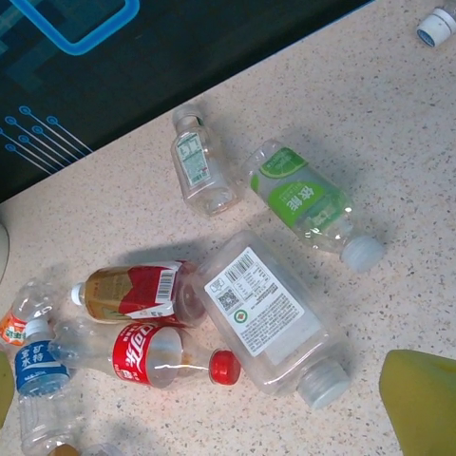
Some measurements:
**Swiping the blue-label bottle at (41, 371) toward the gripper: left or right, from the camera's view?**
Right

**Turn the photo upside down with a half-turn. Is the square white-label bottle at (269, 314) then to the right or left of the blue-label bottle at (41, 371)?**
Left

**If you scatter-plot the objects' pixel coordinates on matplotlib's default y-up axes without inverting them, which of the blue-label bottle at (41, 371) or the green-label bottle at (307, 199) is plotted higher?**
The blue-label bottle

